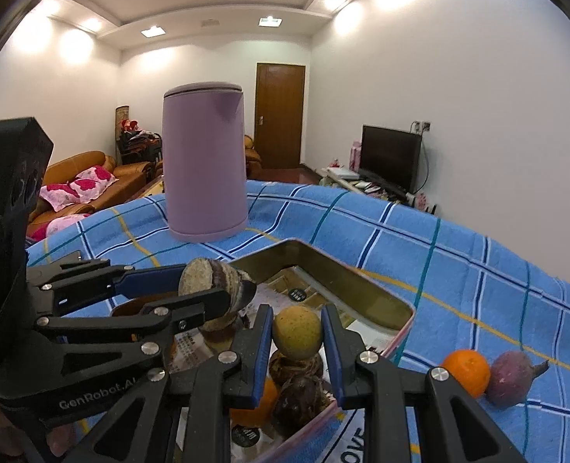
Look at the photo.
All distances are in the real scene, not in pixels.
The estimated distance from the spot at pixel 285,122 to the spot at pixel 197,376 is four hundred forty-six centimetres.
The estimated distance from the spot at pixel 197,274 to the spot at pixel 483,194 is one hundred fifty centimetres.
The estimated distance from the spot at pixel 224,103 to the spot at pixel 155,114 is four hundred thirty-five centimetres.
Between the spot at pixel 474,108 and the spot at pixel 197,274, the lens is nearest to the spot at pixel 197,274.
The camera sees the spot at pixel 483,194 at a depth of one hundred one centimetres.
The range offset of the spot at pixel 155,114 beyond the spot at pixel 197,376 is three hundred thirty-eight centimetres.
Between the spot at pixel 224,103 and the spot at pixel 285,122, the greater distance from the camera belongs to the spot at pixel 285,122.
